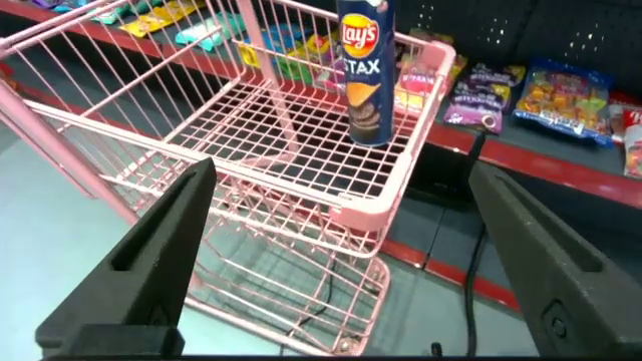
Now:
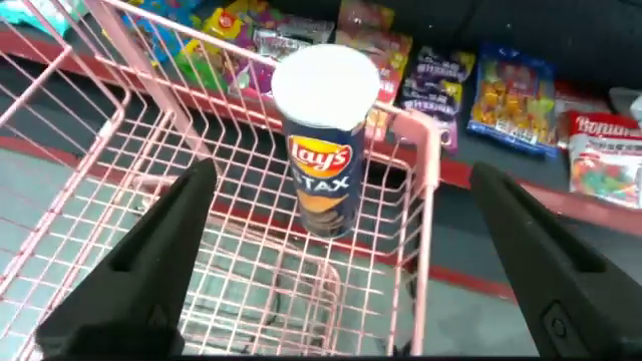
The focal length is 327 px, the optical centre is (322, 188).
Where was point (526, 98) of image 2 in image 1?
[575, 97]
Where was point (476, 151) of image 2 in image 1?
[520, 137]
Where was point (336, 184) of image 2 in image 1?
[370, 65]
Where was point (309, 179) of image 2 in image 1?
[352, 62]
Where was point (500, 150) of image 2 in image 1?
[546, 139]
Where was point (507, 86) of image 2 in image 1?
[554, 87]
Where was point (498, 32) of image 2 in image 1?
[547, 49]
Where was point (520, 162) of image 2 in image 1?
[566, 148]
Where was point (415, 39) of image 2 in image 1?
[471, 59]
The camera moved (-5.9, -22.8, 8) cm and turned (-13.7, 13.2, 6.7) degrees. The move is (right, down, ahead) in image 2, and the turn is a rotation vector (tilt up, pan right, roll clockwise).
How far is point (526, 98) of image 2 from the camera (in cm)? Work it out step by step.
In image 1: (575, 97)
Lens distortion: small
With the camera's turn undone = (575, 97) rotated by (13.7, -13.2, -6.7) degrees = (474, 0)
Parallax in y = 0 - 98 = -98 px
Pixels from centre = 0 - 188 = -188 px
Depth = (focal length * move down - pixels from centre * move ahead) / parallax = (327 * (-22.8) - (-188) * 8) / (-98) = (-7455.6 - (-1504)) / (-98) = -5951.6 / (-98) = 60.7 cm
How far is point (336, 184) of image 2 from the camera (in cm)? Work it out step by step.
In image 1: (370, 65)
Lens distortion: small
With the camera's turn undone = (370, 65) rotated by (13.7, -13.2, -6.7) degrees = (274, -36)
Parallax in y = -36 - 184 = -220 px
Pixels from centre = -36 - 188 = -224 px
Depth = (focal length * move down - pixels from centre * move ahead) / parallax = (327 * (-22.8) - (-224) * 8) / (-220) = (-7455.6 - (-1792)) / (-220) = -5663.6 / (-220) = 25.7 cm
